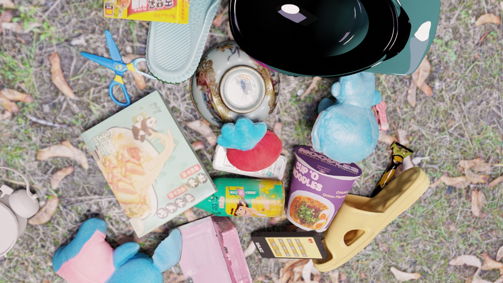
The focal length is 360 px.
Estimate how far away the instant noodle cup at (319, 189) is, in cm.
64.1
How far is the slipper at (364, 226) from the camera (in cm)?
66.8
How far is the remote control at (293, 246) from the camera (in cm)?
65.8
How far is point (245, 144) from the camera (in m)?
0.56
